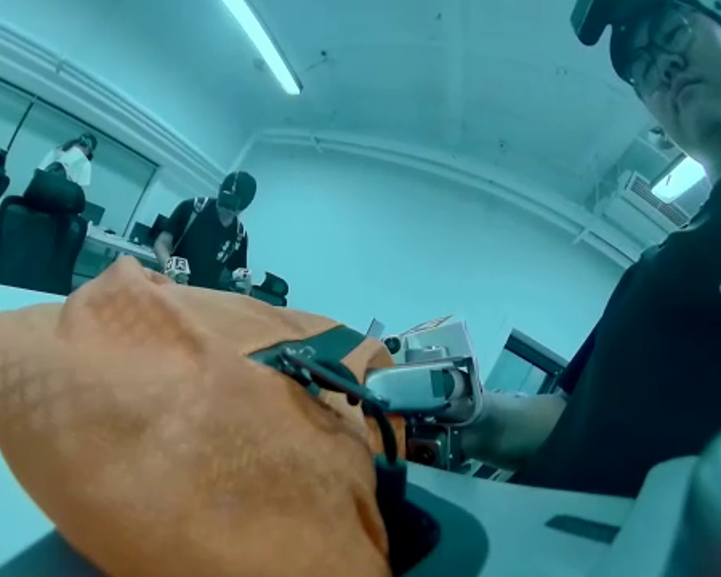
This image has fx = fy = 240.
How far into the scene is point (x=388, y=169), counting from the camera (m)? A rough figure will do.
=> 2.7 m
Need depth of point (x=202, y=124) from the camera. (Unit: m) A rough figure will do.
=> 2.5 m
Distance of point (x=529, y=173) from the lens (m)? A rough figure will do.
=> 2.3 m
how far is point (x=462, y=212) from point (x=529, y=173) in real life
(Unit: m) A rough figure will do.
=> 0.9 m
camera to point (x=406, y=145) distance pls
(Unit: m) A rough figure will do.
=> 2.4 m
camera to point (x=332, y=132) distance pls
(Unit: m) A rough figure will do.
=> 2.7 m
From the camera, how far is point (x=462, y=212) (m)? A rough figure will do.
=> 2.4 m
